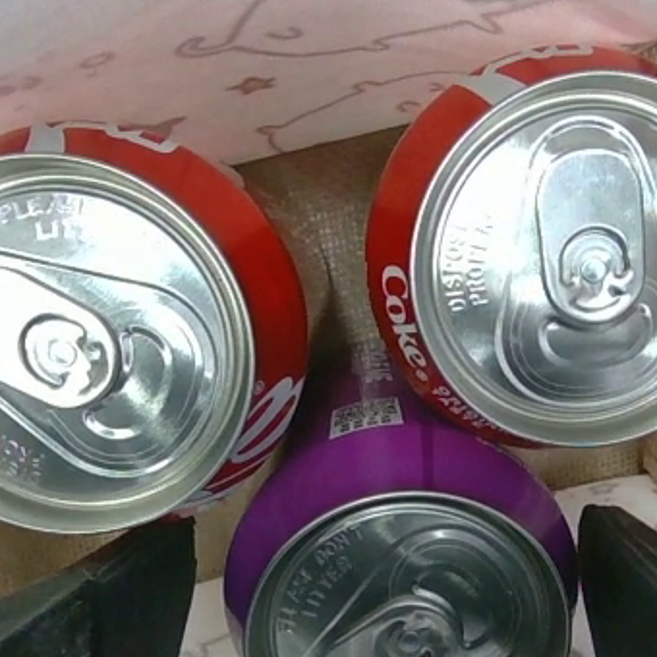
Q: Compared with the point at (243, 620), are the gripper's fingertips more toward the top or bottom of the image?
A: top
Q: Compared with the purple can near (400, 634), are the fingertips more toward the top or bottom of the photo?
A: top
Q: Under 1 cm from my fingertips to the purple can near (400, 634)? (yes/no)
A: no
